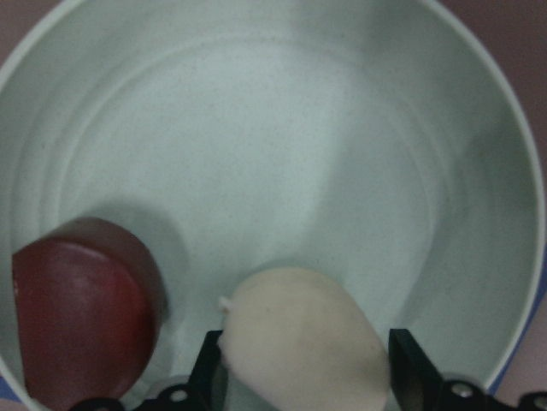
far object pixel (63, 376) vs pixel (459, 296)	pixel (459, 296)
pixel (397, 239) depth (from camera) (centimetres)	15.9
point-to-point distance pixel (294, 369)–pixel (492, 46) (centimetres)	13.7
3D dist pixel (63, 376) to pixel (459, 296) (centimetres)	14.6
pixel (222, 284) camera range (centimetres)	16.0
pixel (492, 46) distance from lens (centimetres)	14.7
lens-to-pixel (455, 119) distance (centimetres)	14.1
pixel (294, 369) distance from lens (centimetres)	13.1
